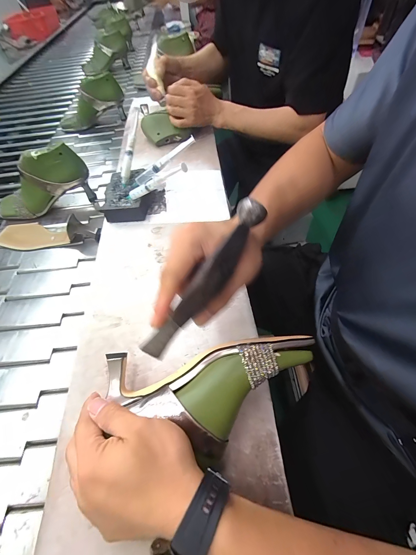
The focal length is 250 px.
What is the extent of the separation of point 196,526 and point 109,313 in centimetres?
27.3

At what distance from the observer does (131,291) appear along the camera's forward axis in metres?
0.393

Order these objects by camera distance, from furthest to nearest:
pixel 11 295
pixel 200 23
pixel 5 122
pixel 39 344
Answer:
pixel 200 23 → pixel 5 122 → pixel 11 295 → pixel 39 344

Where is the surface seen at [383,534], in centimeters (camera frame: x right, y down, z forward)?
(20.8, 30.5, 29.2)

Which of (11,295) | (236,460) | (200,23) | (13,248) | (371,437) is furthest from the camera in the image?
(200,23)

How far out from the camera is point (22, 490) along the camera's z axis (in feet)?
0.988

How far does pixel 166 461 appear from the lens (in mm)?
191

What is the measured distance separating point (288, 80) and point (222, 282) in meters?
0.623

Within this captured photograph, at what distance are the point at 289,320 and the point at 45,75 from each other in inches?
73.47

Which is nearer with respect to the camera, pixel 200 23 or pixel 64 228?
pixel 64 228

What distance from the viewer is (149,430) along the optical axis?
0.683 ft

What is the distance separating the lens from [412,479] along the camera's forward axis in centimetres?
31.6

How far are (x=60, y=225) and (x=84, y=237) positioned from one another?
89 millimetres

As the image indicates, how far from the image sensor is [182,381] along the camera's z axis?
0.865 feet

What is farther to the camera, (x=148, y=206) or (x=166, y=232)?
(x=148, y=206)

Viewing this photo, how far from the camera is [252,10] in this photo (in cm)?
60.1

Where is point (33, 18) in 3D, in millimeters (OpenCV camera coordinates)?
(-1236, -1835, 1738)

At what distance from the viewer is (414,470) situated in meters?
0.308

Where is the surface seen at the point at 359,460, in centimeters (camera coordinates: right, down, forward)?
(22.1, 26.5, 35.6)

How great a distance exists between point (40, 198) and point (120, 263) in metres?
0.315

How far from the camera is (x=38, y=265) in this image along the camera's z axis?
0.511m

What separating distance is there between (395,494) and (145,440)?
1.115 feet
